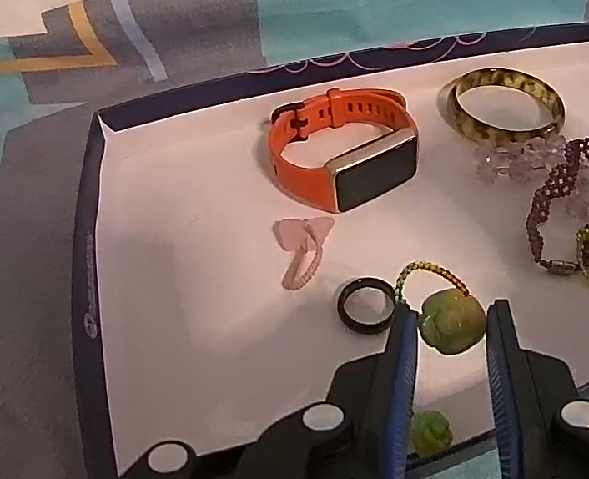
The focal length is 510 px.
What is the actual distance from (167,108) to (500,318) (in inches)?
7.40

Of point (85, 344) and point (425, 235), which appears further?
point (425, 235)

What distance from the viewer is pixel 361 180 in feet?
0.66

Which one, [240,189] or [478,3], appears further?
[478,3]

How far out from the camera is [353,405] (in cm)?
9.0

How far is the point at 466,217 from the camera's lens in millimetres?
202

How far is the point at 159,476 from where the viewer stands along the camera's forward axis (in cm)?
7.5

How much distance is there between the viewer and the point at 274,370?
17.2cm

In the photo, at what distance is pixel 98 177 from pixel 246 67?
0.476 ft

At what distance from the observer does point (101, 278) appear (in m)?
0.19

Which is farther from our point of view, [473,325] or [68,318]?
[68,318]

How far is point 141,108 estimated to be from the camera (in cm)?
23.5

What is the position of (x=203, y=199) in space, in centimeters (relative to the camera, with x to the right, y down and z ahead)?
(-4.1, -1.6, 22.4)

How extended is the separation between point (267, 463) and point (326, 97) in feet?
0.63

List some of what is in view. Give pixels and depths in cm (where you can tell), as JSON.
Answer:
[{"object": "tortoiseshell bangle", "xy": [506, 105]}, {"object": "pink hair clip", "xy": [302, 251], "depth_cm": 19.9}, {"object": "purple beaded bracelet", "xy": [565, 193]}, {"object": "green pendant", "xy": [452, 322], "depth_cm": 12.0}, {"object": "black ring", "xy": [366, 307]}, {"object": "shallow white tray", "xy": [168, 268], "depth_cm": 20.2}]

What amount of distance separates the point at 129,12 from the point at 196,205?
15.1 centimetres

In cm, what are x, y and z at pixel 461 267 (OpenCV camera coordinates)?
(6.3, 1.1, 18.8)

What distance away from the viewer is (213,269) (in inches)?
7.87
